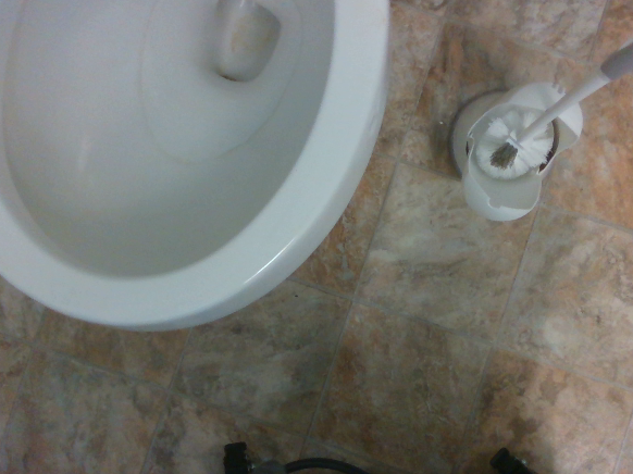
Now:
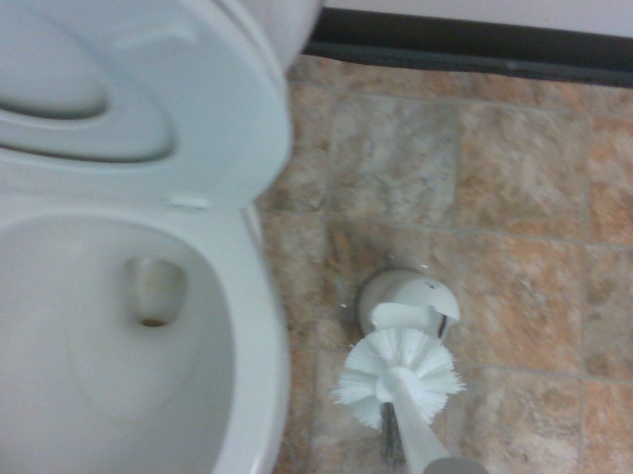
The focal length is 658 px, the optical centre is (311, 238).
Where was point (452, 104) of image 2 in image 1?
out of view
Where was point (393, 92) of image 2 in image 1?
out of view
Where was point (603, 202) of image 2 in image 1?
out of view
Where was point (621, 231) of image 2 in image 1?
out of view
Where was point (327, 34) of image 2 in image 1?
out of view
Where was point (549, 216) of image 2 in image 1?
out of view
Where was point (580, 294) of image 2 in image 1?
out of view
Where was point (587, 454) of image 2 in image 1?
out of view
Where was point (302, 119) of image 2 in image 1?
out of view
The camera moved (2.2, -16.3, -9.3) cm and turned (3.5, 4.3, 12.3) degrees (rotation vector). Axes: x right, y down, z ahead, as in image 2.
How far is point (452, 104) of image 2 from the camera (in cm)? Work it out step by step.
Match in image 1: out of view, so can't triangulate
Estimated depth ≈ 100.2 cm
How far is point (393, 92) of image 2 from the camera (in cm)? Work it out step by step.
Match in image 1: out of view, so can't triangulate
Estimated depth ≈ 100.0 cm
